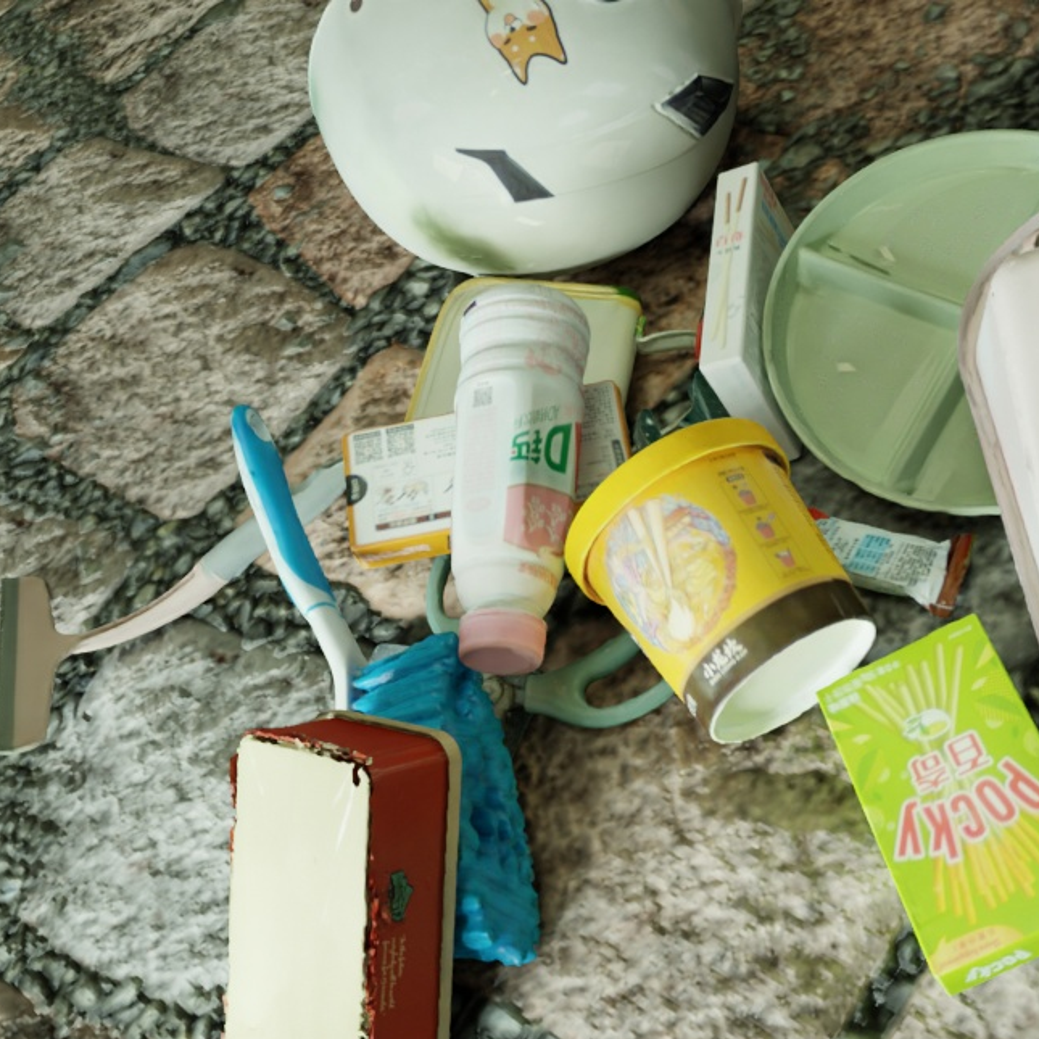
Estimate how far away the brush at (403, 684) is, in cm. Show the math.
Opposite edges: (251, 409), (520, 964)
Physical size across the view ≈ 30.3 cm
Apparent size = √((520 − 251)² + (964 − 409)²) = 617 px
Focal length ≈ 1480 px
Depth = focal length × physical size / apparent size = 1480 × 30.3 / 617 = 72.7 cm
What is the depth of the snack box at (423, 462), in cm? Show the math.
Opposite edges: (346, 502), (629, 444)
Physical size across the view ≈ 15.4 cm
Apparent size = √((629 − 346)² + (502 − 444)²) = 289 px
Depth = focal length × physical size / apparent size = 1480 × 15.4 / 289 = 78.9 cm
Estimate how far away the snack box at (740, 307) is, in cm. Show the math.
Opposite edges: (759, 162), (770, 434)
Physical size across the view ≈ 15.2 cm
Apparent size = √((770 − 759)² + (434 − 162)²) = 272 px
Depth = focal length × physical size / apparent size = 1480 × 15.2 / 272 = 82.7 cm
